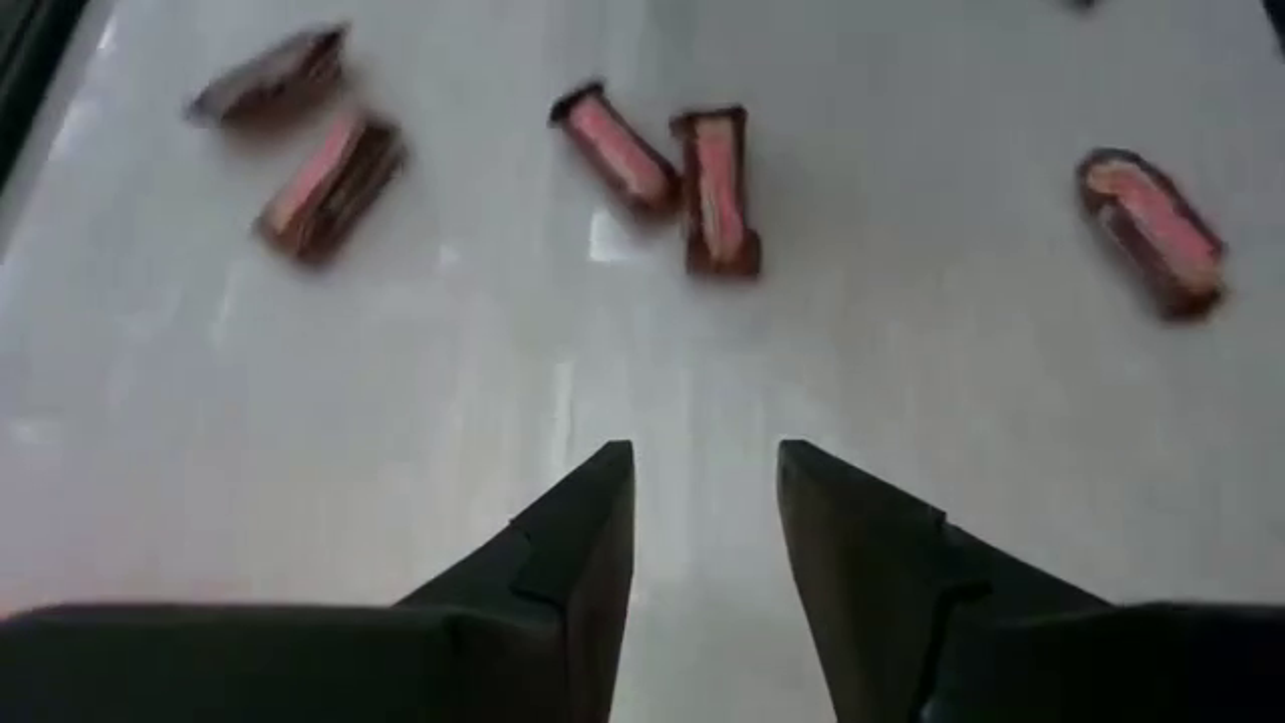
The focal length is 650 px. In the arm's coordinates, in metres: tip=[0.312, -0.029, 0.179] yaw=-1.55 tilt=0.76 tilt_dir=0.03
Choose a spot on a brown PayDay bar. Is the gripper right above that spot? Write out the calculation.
Brown PayDay bar: at (725, 248)
Spot straight below the gripper: (678, 585)
Error right in the picture ~ 0.025 m
Error up in the picture ~ 0.155 m
Picture right, in the arm's axes = (cos(yaw), sin(yaw)) = (cos(-1.55), sin(-1.55)) = (0.021, -1.000)
Picture up, in the arm's axes = (-sin(yaw), cos(yaw)) = (1.000, 0.021)
Move = error right * picture right + error up * picture up = 0.025 * (0.021, -1.000) + 0.155 * (1.000, 0.021) = (0.156, -0.022) m
Goal = tip + move = (0.312, -0.029) + (0.156, -0.022) = (0.468, -0.051) m
Distance to move = sqrt(0.156**2 + (-0.022)**2) = 0.158 m
Lined up (within 0.02 m)? 0.158 >= 0.02, so no
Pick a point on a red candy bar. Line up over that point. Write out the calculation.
Red candy bar: at (635, 169)
Spot straight below the gripper: (678, 585)
Error right in the picture ~ -0.020 m
Error up in the picture ~ 0.201 m
Picture right, in the arm's axes = (cos(yaw), sin(yaw)) = (cos(-1.55), sin(-1.55)) = (0.021, -1.000)
Picture up, in the arm's axes = (-sin(yaw), cos(yaw)) = (1.000, 0.021)
Move = error right * picture right + error up * picture up = -0.020 * (0.021, -1.000) + 0.201 * (1.000, 0.021) = (0.201, 0.024) m
Goal = tip + move = (0.312, -0.029) + (0.201, 0.024) = (0.513, -0.005) m
Distance to move = sqrt(0.201**2 + 0.024**2) = 0.202 m
Lined up already (within 0.02 m)? 0.202 >= 0.02, so no
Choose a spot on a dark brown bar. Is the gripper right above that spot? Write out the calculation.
Dark brown bar: at (292, 73)
Spot straight below the gripper: (678, 585)
Error right in the picture ~ -0.210 m
Error up in the picture ~ 0.265 m
Picture right, in the arm's axes = (cos(yaw), sin(yaw)) = (cos(-1.55), sin(-1.55)) = (0.021, -1.000)
Picture up, in the arm's axes = (-sin(yaw), cos(yaw)) = (1.000, 0.021)
Move = error right * picture right + error up * picture up = -0.210 * (0.021, -1.000) + 0.265 * (1.000, 0.021) = (0.261, 0.216) m
Goal = tip + move = (0.312, -0.029) + (0.261, 0.216) = (0.573, 0.187) m
Distance to move = sqrt(0.261**2 + 0.216**2) = 0.339 m
Lined up (within 0.02 m)? 0.339 >= 0.02, so no
